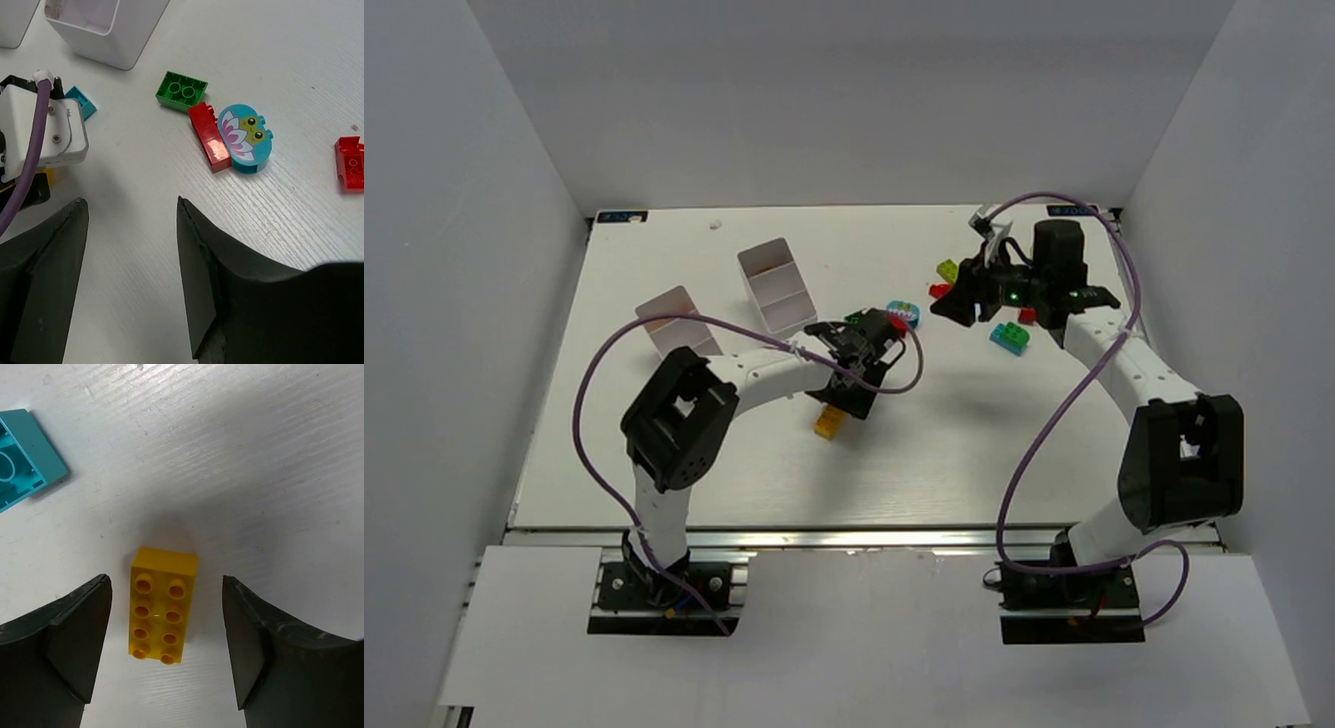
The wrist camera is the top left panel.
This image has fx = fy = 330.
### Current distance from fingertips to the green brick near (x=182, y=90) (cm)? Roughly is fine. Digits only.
22

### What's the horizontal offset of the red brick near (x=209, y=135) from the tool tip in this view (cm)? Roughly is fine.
right 7

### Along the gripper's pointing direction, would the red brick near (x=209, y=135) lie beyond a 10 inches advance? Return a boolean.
False

